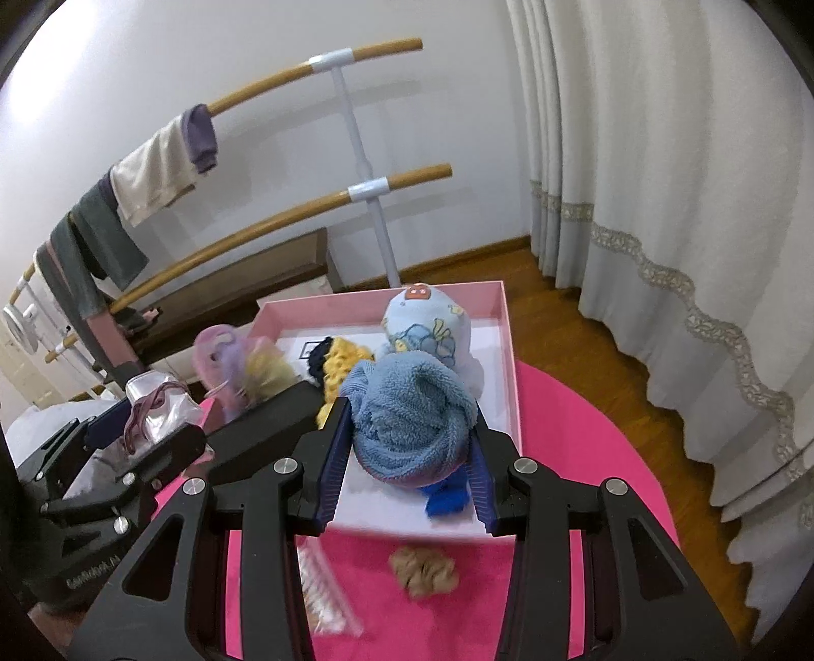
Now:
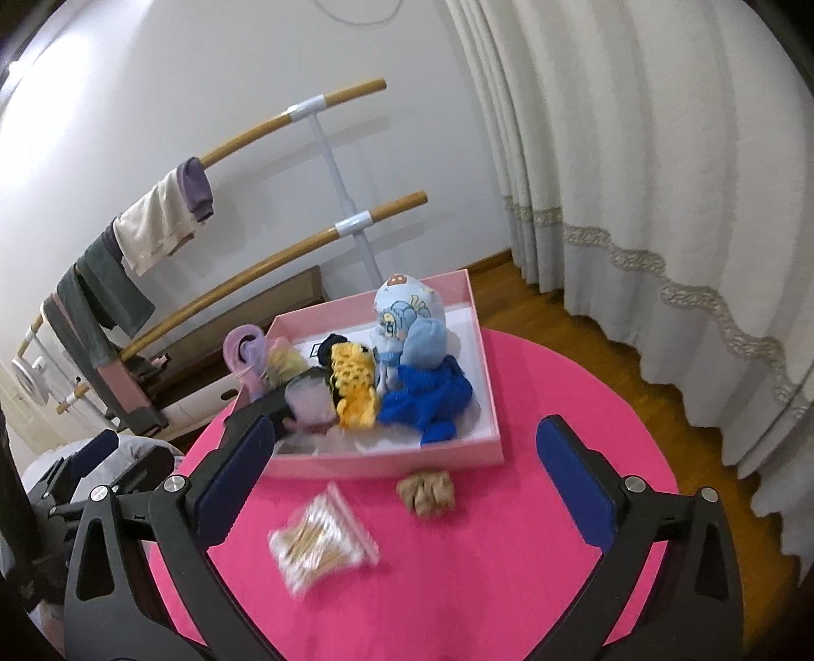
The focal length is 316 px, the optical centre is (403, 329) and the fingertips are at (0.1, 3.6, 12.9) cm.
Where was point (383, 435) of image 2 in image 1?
[379, 487]
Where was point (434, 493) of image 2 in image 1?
[434, 582]
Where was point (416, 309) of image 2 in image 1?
[438, 339]
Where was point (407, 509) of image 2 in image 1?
[399, 586]
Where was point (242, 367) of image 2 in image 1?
[215, 379]
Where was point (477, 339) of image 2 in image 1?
[508, 374]
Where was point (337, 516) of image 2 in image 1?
[317, 576]
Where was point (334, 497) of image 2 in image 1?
[315, 555]
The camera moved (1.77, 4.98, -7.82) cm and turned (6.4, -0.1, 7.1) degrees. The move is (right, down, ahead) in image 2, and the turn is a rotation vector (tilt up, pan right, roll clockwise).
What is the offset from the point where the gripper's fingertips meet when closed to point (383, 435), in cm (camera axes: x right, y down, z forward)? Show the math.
Same point in image 1: (379, 487)
Lens distortion: too large to triangulate
Depth: about 29.5 cm
Right of the camera: about -2.0 cm
Down from the camera: about 10.3 cm
Offset = (right, down, depth) - fingertips = (-2.0, 10.3, 29.5) - (0.1, 3.6, 12.9) = (-2.1, 6.7, 16.6) cm
Between the fingers? no
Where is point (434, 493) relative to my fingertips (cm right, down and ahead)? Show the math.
Same point in image 1: (434, 582)
Lens distortion: too large to triangulate
Depth: about 20.9 cm
Right of the camera: about 2.3 cm
Down from the camera: about 12.1 cm
Offset = (right, down, depth) - fingertips = (2.3, 12.1, 20.9) - (0.1, 3.6, 12.9) = (2.2, 8.5, 8.0) cm
Between the fingers? no
